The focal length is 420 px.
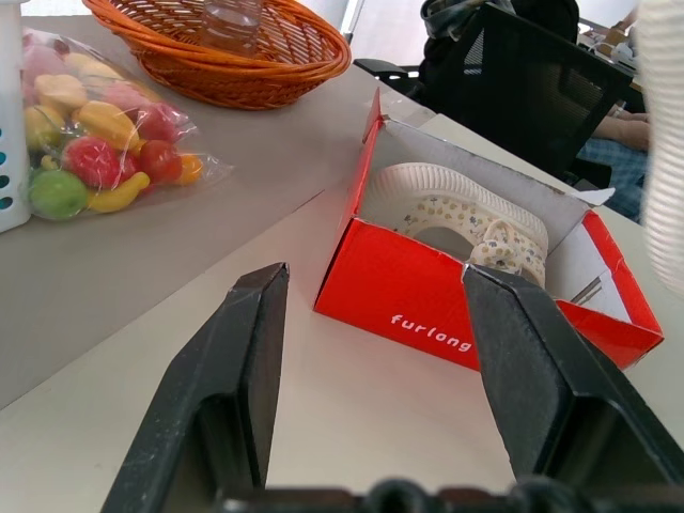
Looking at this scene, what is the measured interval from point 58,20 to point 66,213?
32.5cm

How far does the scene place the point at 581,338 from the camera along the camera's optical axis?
6.8cm

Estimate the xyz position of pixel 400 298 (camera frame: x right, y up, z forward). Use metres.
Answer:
(0.033, -0.023, 0.247)

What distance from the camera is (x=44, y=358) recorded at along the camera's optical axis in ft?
0.65

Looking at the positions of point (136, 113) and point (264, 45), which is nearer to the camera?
point (136, 113)

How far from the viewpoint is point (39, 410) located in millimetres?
182

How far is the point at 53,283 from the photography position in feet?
0.74

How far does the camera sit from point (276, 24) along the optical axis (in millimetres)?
509

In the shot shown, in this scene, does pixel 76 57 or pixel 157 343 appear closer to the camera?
pixel 157 343

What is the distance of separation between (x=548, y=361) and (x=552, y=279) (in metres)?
0.33

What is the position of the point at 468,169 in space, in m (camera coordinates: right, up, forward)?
(0.106, 0.077, 0.357)

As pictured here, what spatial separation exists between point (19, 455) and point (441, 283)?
0.681 ft

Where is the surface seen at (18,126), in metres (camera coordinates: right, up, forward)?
(-0.161, 0.067, 0.207)

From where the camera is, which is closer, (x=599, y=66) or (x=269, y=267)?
(x=269, y=267)

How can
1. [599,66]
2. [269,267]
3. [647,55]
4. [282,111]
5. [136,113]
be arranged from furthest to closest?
[599,66], [282,111], [136,113], [647,55], [269,267]

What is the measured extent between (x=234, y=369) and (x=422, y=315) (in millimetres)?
201

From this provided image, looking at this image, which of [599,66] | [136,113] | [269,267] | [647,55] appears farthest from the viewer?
[599,66]

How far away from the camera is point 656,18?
0.381 feet

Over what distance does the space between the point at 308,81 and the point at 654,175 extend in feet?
1.10

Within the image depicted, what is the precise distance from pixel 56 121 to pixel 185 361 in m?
0.25

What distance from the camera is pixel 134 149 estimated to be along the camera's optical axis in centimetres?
26.9

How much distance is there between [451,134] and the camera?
0.58 m

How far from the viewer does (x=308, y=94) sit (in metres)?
0.52
